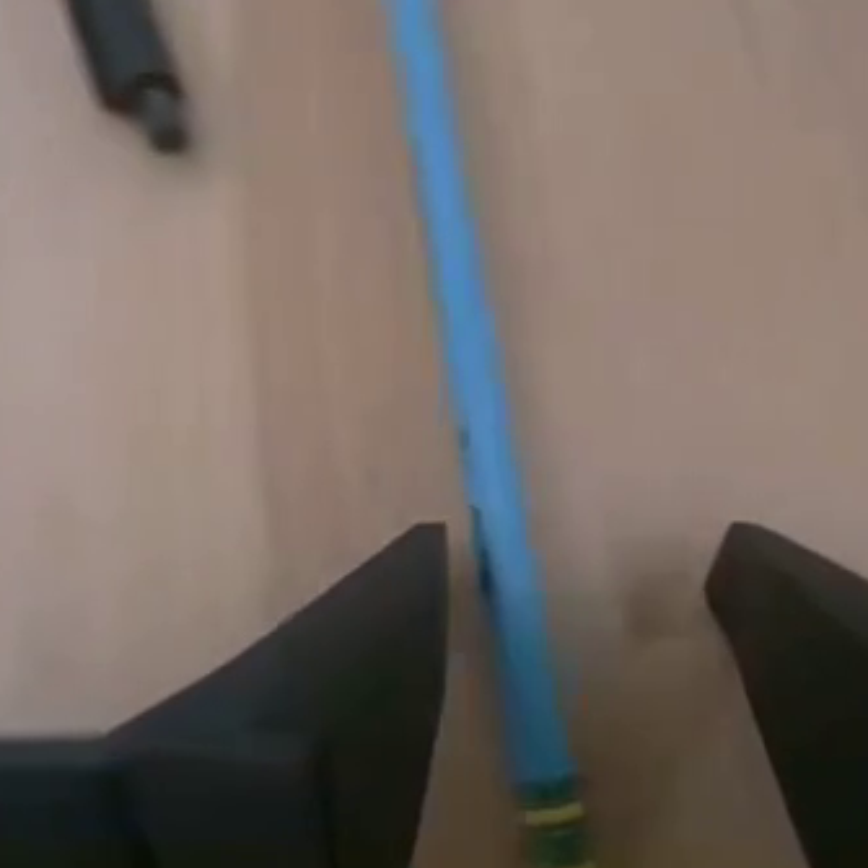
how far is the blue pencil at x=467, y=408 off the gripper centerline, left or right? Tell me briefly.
Around 2 centimetres left.

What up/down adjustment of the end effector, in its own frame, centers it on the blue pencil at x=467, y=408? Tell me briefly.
Nudge it 2 centimetres up.

